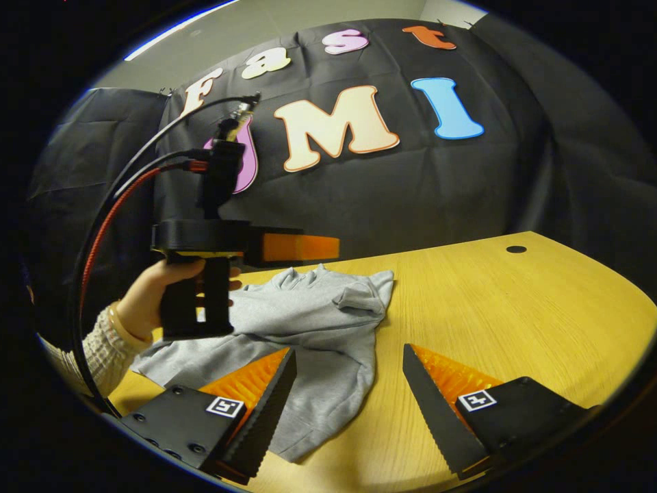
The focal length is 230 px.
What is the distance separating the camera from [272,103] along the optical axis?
62.6 cm

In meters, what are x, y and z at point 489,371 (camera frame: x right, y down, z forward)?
(0.151, 0.137, 0.134)

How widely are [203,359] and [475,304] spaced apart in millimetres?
412

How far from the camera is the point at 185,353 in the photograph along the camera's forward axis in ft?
0.95

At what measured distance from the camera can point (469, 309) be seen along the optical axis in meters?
0.25

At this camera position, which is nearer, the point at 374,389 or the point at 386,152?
the point at 374,389

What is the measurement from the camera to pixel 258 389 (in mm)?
86

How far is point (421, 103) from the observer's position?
497mm

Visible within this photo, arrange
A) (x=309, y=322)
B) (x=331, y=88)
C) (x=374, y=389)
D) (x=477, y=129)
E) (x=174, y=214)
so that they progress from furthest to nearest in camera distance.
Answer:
(x=174, y=214)
(x=331, y=88)
(x=477, y=129)
(x=309, y=322)
(x=374, y=389)

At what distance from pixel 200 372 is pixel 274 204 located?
2.092ft

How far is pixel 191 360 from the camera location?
0.25 meters

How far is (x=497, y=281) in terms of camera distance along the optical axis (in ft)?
0.95

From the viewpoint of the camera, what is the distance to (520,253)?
353 mm

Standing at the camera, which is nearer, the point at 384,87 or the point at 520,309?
the point at 520,309

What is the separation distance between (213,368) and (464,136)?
0.84 m

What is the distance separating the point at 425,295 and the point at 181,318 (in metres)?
0.35

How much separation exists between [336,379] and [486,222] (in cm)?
63.3

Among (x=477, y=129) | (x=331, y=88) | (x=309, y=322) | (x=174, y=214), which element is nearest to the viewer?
(x=309, y=322)

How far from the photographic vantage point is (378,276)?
0.44m

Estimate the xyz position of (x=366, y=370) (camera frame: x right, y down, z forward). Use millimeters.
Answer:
(37, 147, 195)

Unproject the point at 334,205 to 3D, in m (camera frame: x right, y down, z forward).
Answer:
(0.017, -0.145, 0.680)

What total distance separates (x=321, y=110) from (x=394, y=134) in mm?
259

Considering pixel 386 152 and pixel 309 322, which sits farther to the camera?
pixel 386 152
